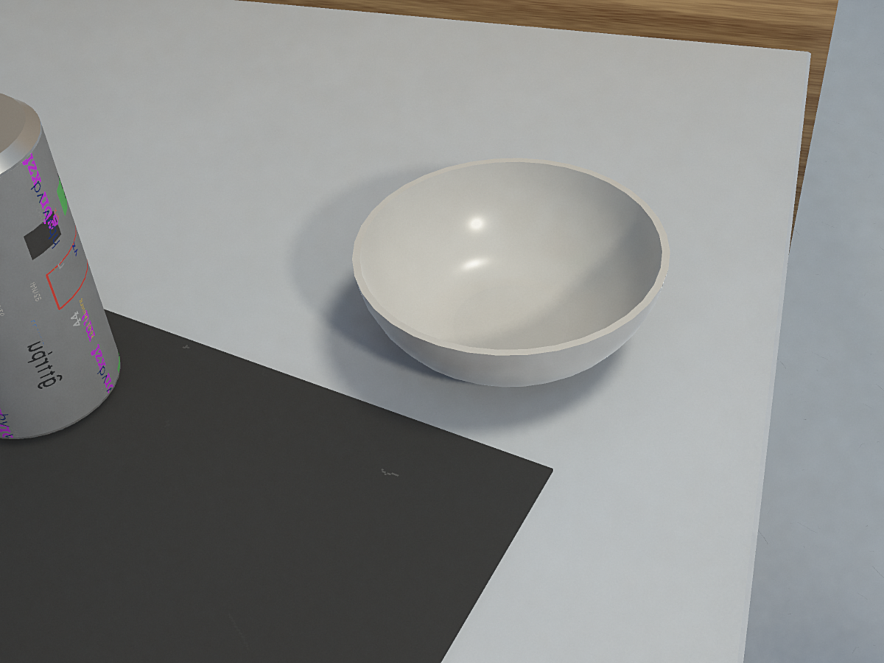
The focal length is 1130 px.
(1) Compute the norm of the vector from the bowl seen at <511, 269> to the spot at <856, 434>.
Options: 0.32 m | 1.10 m | 0.17 m | 0.59 m
Solution: 1.10 m
(2) Compute the norm of the vector from the spot at <83, 225> to the spot at <495, 331>.
Options: 0.47 m | 0.22 m | 2.14 m | 1.00 m
Solution: 0.22 m
(3) Compute the norm of the vector from the spot at <99, 96> to the spot at <119, 369>.
Options: 0.13 m | 0.07 m | 0.24 m | 0.43 m
Solution: 0.24 m
(4) Compute the norm of the vector from the spot at <61, 250> to the spot at <130, 6>.
Options: 0.37 m | 0.56 m
Solution: 0.37 m
(5) Tell which is farther away: the spot at <856, 434> or the spot at <83, 225>.
Options: the spot at <83, 225> | the spot at <856, 434>
Solution: the spot at <856, 434>
(6) Roughly how much farther back than the spot at <119, 369> is the spot at <130, 6>?
Options: 0.44 m | 0.15 m | 0.26 m
Solution: 0.26 m
(7) Out of the spot at <61, 250> and the spot at <495, 331>, which one is the farther away?
Options: the spot at <495, 331> | the spot at <61, 250>
Solution: the spot at <495, 331>
